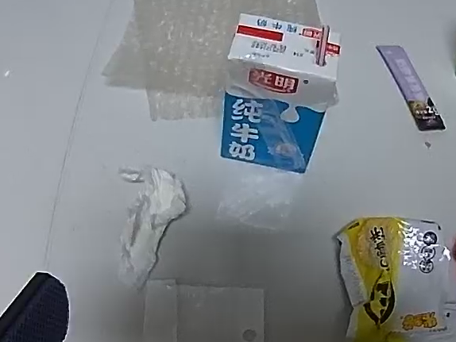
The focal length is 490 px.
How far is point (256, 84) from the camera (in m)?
0.292
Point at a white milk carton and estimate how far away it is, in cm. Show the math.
Location: (276, 99)
Endpoints: (226, 84), (333, 105)
Size in the image = √((333 − 226)² + (105 − 84)²) = 109 px
Physical size ≈ 6.6 cm
Depth = focal length × physical size ÷ size in the image = 490 × 6.6 ÷ 109 = 29.7 cm
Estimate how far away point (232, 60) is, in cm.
27.8
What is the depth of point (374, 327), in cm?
27.6
